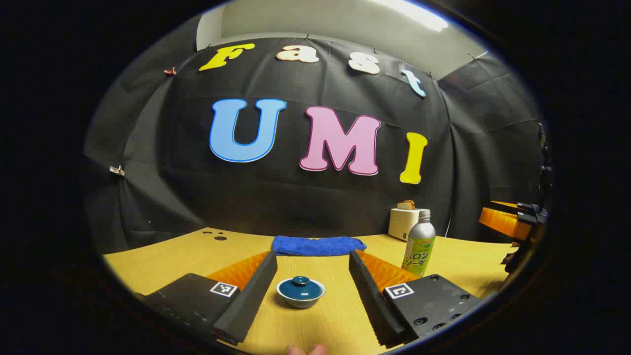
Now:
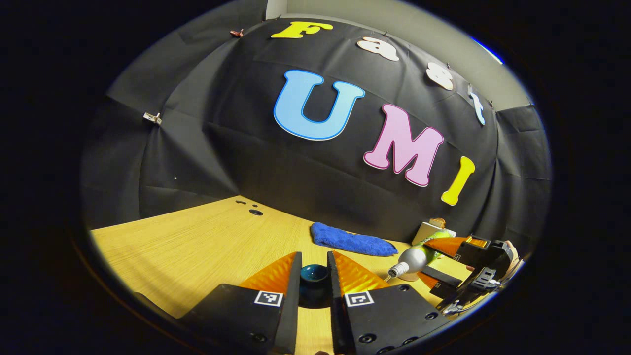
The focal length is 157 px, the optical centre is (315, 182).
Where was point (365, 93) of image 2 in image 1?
[287, 104]
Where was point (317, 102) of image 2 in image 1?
[245, 125]
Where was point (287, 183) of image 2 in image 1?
[240, 206]
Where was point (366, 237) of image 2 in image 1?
[331, 239]
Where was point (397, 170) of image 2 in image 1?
[339, 167]
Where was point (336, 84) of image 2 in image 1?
[258, 103]
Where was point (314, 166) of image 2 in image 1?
[257, 184]
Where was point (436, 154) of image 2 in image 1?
[376, 139]
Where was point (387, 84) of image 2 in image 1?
[308, 87]
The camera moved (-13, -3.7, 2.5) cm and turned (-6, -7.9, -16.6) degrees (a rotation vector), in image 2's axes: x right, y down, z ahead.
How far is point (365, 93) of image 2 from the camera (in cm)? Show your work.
In image 1: (287, 104)
Lens distortion: too large to triangulate
Depth ≈ 55.0 cm
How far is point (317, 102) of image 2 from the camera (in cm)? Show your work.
In image 1: (245, 125)
Lens distortion: too large to triangulate
Depth ≈ 55.1 cm
